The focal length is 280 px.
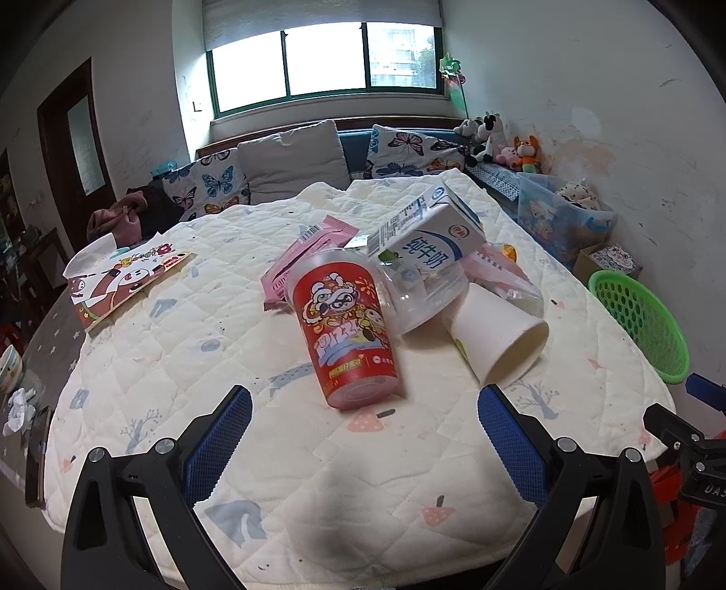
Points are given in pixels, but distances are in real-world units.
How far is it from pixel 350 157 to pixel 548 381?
1.630 meters

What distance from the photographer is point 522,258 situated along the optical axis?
0.363 metres

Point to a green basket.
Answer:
(640, 327)

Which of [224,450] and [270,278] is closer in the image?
[224,450]

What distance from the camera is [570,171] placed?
0.941m

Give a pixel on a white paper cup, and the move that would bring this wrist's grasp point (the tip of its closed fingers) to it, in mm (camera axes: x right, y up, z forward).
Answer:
[497,334], offset (101, 16, 60)

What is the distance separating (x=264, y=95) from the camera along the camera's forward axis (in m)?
1.780

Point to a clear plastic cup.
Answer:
[422,291]

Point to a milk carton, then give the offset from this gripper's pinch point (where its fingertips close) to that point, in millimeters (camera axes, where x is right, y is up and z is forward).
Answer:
[429, 238], offset (61, 98, 112)

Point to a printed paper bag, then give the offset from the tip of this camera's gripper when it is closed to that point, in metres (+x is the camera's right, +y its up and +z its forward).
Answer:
(123, 279), offset (-0.452, 0.090, 0.253)

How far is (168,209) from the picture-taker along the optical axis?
1.347 metres

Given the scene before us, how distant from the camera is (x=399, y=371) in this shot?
0.789ft

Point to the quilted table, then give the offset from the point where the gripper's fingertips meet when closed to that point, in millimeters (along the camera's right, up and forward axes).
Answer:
(363, 477), offset (1, -84, 42)

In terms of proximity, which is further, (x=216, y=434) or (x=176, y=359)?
(x=176, y=359)

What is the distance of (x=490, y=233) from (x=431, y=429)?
0.358 meters

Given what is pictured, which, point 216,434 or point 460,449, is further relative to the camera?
point 460,449

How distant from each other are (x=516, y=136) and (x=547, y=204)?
671 mm

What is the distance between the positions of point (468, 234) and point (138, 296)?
1.637ft

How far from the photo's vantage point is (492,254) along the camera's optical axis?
0.809 feet

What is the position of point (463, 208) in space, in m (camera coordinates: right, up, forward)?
(0.093, 0.092, 0.233)

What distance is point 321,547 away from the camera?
0.436ft

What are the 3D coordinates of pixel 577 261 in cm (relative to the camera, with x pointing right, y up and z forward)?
(78.2, 17.3, 78.0)

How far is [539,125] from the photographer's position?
1.027 metres
